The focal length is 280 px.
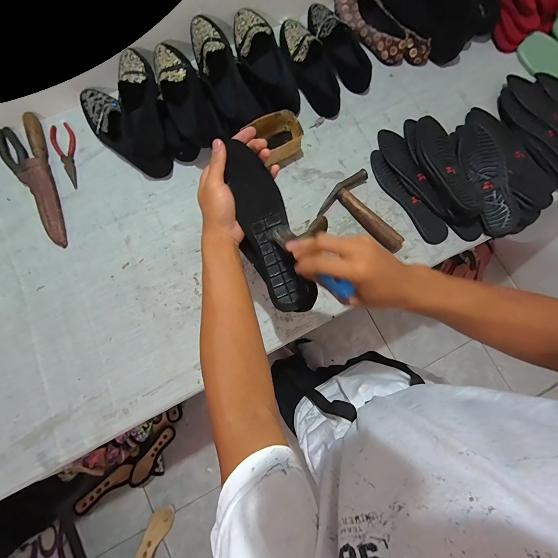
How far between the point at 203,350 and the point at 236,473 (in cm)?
11.9

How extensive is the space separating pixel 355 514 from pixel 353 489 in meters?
0.03

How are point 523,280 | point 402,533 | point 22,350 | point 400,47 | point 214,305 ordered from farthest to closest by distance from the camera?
point 523,280 > point 400,47 > point 22,350 > point 214,305 > point 402,533

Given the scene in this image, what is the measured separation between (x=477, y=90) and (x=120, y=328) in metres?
0.96

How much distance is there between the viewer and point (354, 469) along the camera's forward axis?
0.876 ft

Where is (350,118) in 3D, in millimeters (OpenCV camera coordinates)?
(168, -375, 642)

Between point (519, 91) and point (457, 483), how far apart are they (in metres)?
0.83

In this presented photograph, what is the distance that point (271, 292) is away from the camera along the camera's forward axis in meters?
0.40

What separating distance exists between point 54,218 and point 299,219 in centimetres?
51.0

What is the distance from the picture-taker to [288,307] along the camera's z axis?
403 millimetres

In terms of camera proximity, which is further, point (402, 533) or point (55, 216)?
point (55, 216)

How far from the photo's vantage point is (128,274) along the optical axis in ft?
1.84

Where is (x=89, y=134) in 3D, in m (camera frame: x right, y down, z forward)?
(-0.420, -0.322, 0.613)

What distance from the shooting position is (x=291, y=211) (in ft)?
1.94

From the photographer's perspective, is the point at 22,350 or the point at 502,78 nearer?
the point at 22,350

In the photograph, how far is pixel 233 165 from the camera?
35.2 centimetres

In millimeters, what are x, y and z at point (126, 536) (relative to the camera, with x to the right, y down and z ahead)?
(-691, 1165, 1255)

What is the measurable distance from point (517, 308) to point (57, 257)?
2.499 ft

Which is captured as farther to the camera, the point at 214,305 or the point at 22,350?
the point at 22,350

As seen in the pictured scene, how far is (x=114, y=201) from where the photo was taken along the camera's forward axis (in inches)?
23.27

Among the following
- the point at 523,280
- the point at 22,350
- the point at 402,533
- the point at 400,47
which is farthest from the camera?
the point at 523,280

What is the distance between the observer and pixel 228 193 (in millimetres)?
333

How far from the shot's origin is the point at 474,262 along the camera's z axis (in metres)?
1.31
